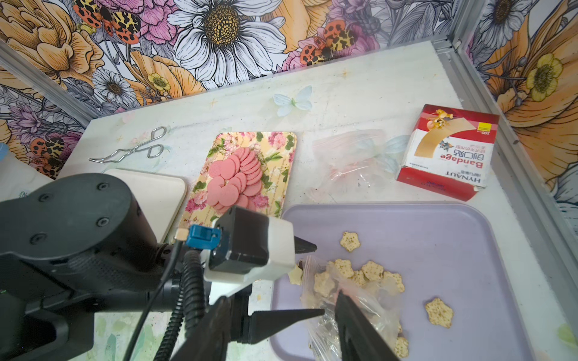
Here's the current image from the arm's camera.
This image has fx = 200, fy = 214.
Give me the fingertip distance to the purple tray seen at <432, 242>. I need it in cm.
Answer:
approx. 30.3 cm
Relative to my fingertips, how far to the side is the floral tray seen at <271, 146> (cm)?
Answer:
3.1 cm left
Where does the red bandage box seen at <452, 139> sit laterally compared with the fingertips (cm)?
Answer:
26.8 cm right
from the fingertips, is the ziploc bag seen at <376, 298> under 12 cm away
Reply YES or NO.
Answer:
NO
I need the approach-axis distance from the fingertips to the floral tray seen at <271, 146>. I need it in cm.
Answer:
approx. 38.6 cm
